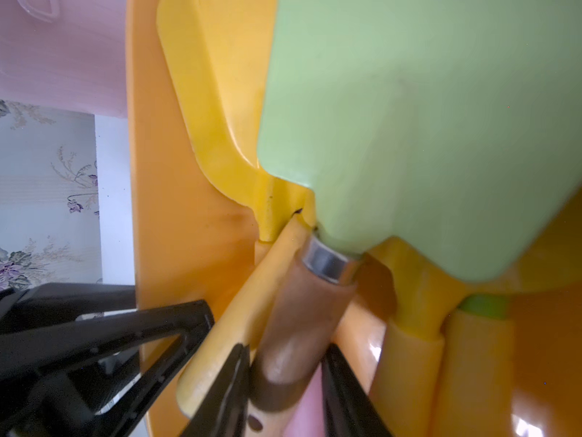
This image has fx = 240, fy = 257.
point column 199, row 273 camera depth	12.5 cm
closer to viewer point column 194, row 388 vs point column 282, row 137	point column 282, row 137
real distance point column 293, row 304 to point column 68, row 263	49.4 cm
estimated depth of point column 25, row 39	13.5 cm
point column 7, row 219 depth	32.6 cm
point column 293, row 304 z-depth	7.9 cm
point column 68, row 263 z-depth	39.4 cm
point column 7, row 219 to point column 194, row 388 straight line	43.4 cm
